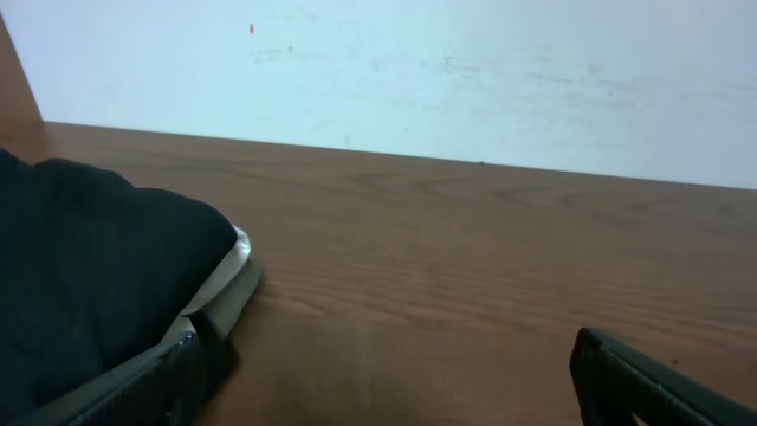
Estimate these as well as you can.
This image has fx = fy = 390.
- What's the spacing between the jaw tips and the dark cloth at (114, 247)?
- ~6.0 inches
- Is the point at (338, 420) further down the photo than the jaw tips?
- yes
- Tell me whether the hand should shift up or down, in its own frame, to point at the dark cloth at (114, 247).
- down
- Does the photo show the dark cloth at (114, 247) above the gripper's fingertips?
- yes
